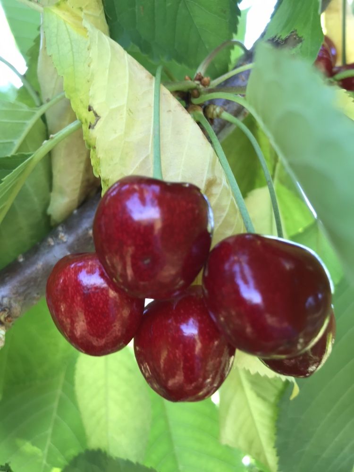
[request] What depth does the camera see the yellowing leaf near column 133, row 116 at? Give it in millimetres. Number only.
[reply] 152
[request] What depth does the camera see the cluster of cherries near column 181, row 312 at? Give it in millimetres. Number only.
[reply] 137
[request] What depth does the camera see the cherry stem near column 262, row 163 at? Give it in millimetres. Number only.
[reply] 163
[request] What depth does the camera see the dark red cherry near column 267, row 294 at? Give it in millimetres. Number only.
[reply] 124
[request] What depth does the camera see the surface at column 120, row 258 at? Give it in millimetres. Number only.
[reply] 127
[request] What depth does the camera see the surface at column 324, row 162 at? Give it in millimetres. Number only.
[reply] 111
